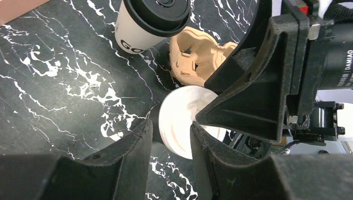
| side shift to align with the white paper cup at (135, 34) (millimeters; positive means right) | -47 |
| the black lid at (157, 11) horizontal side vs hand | left |
